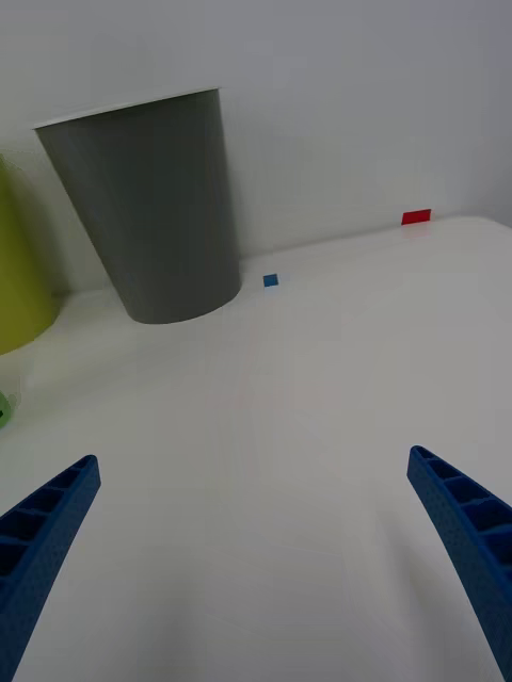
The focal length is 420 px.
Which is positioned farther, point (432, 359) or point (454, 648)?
point (432, 359)

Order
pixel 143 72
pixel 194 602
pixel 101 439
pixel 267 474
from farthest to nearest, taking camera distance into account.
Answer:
pixel 143 72 → pixel 101 439 → pixel 267 474 → pixel 194 602

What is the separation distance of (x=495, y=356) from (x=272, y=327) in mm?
212

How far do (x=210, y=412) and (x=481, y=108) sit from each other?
56.9cm

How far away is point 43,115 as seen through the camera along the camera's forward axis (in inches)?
20.98

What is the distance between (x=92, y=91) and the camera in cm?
52.5

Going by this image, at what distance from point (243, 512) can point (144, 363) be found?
0.731 ft

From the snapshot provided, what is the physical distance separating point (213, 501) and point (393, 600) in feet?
0.39

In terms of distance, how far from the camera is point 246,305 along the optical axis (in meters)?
0.51

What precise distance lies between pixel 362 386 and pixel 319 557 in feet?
0.50

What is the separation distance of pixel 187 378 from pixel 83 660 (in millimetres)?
230

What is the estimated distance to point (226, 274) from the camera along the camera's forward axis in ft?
1.69

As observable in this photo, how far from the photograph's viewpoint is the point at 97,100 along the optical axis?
1.742 feet

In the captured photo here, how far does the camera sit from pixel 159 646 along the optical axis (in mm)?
203

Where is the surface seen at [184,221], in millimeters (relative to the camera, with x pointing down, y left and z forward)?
(-129, 75, 447)

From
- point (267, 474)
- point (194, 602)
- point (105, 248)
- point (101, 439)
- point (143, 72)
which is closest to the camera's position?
point (194, 602)

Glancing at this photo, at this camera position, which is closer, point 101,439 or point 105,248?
point 101,439

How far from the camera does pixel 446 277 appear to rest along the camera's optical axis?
477mm

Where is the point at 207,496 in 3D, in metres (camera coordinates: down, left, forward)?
(0.102, 0.031, 0.276)

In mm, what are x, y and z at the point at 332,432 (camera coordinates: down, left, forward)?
(66, -57, 304)

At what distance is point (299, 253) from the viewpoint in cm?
63.3

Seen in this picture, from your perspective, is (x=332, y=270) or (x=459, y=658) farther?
(x=332, y=270)

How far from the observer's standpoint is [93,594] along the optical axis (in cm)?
23.2
